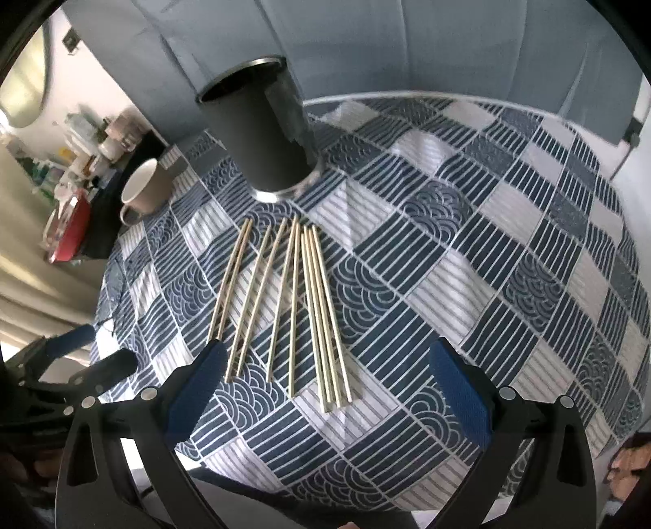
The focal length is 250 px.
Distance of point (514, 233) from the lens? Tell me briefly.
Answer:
Relative to the camera, point (514, 233) sits at a depth of 0.230 meters.
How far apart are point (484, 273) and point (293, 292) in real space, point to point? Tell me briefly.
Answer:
Straight-line distance, point (484, 273) to point (293, 292): 0.205 meters.
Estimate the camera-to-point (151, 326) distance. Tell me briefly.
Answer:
Point (151, 326) sits 0.296 meters from the camera.
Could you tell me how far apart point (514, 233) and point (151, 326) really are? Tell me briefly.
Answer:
The 3D distance between point (514, 233) and point (151, 326) comes to 0.497 meters.
